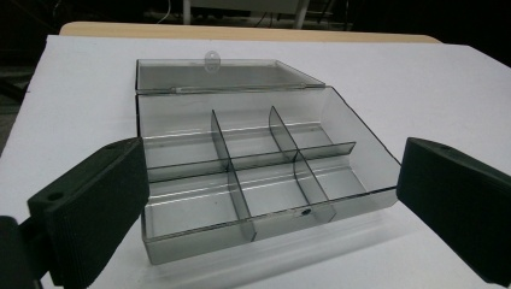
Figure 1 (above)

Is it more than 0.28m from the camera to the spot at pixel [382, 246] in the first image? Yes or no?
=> No
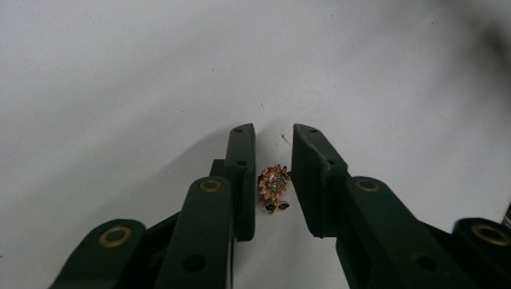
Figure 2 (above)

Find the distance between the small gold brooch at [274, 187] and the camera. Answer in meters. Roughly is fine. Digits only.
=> 0.10
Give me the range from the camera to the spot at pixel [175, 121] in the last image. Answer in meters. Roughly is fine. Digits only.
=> 0.11
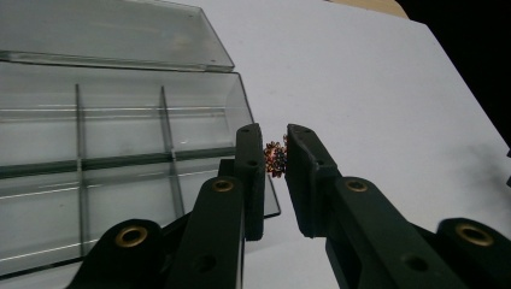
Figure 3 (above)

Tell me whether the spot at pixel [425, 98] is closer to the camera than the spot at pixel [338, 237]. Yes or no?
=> No
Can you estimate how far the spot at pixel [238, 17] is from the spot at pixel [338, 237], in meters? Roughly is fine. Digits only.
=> 0.31
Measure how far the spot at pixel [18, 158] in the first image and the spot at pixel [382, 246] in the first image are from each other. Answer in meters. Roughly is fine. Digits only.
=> 0.28
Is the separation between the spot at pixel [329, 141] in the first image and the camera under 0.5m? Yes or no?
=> Yes
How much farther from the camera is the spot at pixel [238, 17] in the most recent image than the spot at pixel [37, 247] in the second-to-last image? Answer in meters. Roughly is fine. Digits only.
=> 0.24
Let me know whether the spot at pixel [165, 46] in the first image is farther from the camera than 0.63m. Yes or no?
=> No
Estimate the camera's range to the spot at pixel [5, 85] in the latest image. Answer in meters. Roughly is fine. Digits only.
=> 0.18
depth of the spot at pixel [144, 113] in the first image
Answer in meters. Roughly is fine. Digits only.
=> 0.22
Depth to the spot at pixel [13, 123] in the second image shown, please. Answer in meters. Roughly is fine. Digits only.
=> 0.09
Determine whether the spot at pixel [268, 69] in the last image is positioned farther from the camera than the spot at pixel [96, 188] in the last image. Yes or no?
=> Yes
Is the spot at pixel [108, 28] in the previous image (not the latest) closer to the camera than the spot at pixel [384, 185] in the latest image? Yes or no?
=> Yes
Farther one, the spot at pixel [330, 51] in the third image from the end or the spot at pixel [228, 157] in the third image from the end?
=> spot at pixel [330, 51] in the third image from the end
